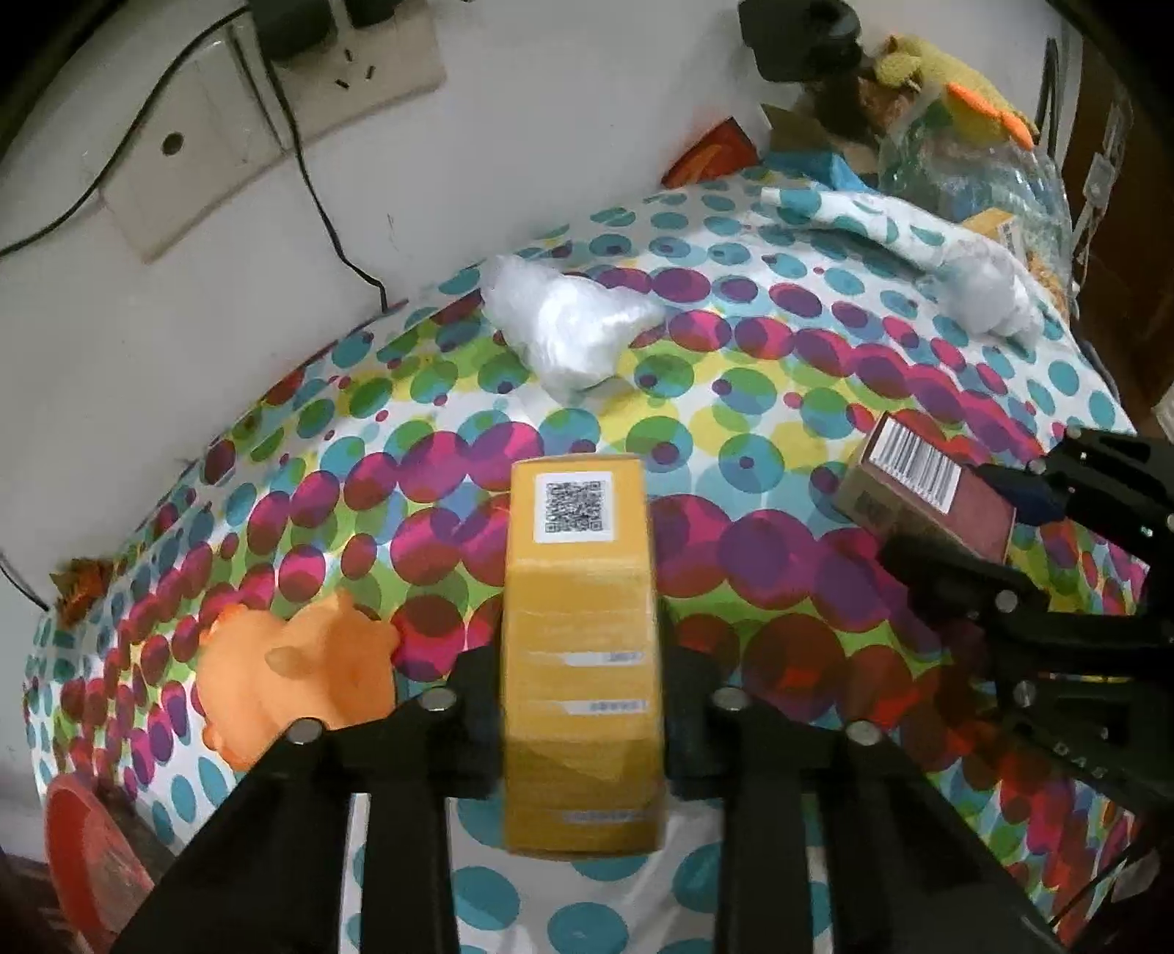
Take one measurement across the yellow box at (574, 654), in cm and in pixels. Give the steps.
Actual span ≈ 3.0 cm
Endpoints: (502, 656), (658, 653)
Span in pixels = √((658 − 502)² + (656 − 653)²) = 156 px
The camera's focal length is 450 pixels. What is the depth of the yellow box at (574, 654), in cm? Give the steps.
Depth = focal length × actual span ÷ span in pixels = 450 × 3.0 ÷ 156 = 8.7 cm
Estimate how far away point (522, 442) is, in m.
0.169
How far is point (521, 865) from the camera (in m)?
0.100
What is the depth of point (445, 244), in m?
0.217
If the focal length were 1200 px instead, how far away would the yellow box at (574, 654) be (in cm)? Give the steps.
Depth = focal length × actual span ÷ span in pixels = 1200 × 3.0 ÷ 156 = 23.1 cm
